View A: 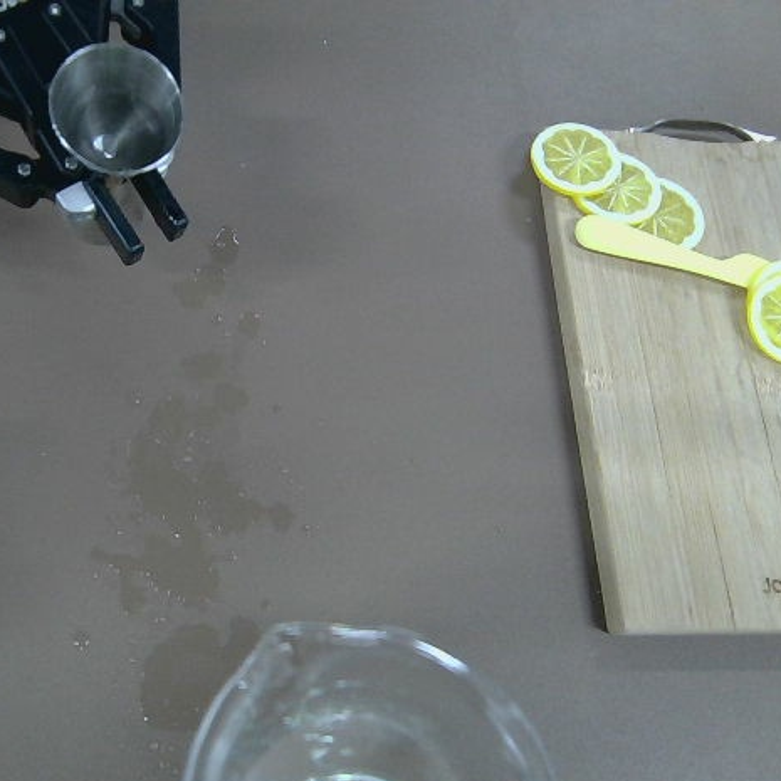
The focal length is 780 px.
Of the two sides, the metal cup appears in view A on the left.
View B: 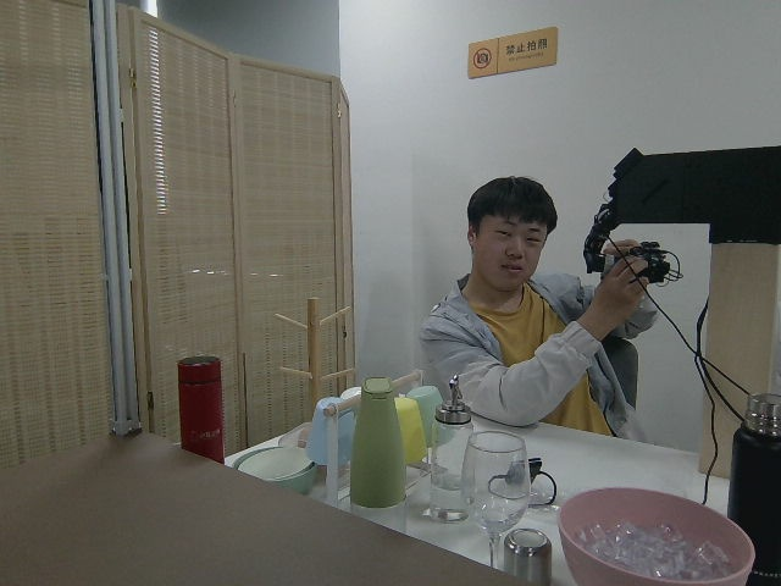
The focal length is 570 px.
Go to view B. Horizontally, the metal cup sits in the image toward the right.
